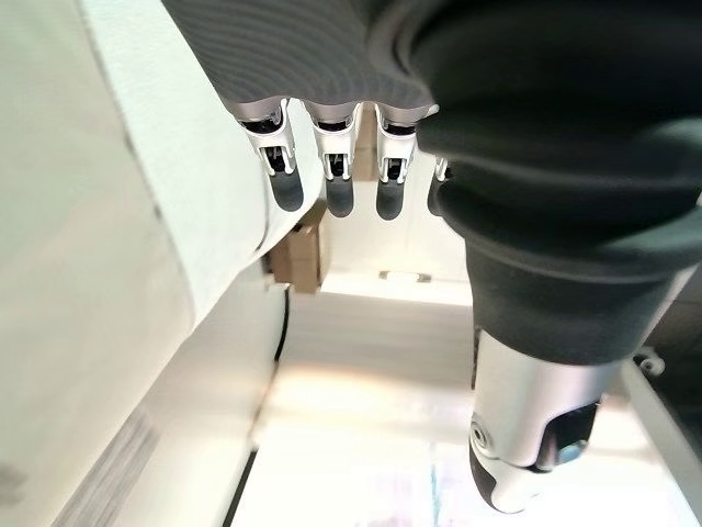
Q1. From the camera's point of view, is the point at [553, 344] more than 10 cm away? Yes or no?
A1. No

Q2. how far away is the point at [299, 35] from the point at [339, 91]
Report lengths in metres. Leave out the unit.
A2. 0.016

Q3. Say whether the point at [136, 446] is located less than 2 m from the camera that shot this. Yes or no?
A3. Yes

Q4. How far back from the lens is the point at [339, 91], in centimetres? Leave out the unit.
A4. 8.1

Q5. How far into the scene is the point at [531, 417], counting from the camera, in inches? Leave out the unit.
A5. 2.9

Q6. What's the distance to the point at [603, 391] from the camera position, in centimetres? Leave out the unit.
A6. 7.0

